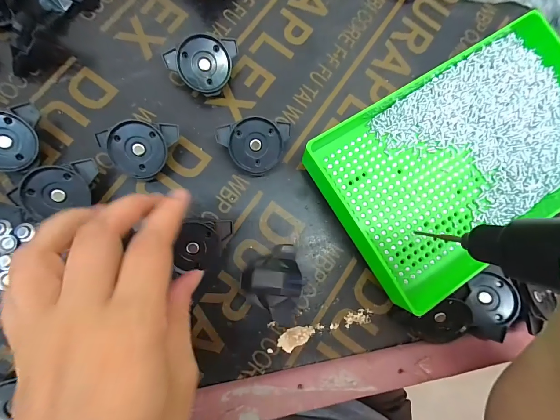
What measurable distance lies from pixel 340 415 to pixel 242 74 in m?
0.364

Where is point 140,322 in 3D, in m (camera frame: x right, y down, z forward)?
(-0.056, 0.045, 0.112)

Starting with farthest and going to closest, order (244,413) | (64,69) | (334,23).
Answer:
(334,23), (64,69), (244,413)

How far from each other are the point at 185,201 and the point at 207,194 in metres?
0.074

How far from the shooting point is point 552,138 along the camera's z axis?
0.249m

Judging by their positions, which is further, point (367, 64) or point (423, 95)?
point (367, 64)

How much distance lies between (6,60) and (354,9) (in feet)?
1.021

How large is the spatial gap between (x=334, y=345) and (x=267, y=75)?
0.241 metres

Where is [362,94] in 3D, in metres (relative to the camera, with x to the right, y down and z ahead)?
(0.077, -0.108, 0.258)

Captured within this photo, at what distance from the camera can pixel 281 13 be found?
0.261m

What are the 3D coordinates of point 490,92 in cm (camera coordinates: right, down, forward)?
(18.7, -10.5, 24.5)

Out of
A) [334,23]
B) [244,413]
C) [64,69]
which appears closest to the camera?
[244,413]

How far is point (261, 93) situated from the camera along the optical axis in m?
0.249

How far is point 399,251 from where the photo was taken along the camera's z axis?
0.228 meters

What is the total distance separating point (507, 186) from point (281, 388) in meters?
0.252

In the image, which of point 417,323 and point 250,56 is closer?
point 417,323

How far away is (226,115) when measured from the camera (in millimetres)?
242

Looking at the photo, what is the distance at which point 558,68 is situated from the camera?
246 millimetres

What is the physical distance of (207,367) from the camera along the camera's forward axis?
0.699ft

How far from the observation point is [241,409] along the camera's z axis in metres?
0.202

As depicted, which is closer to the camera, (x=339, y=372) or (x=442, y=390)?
(x=339, y=372)

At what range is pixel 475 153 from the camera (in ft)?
0.797

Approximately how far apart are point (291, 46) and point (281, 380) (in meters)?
0.286
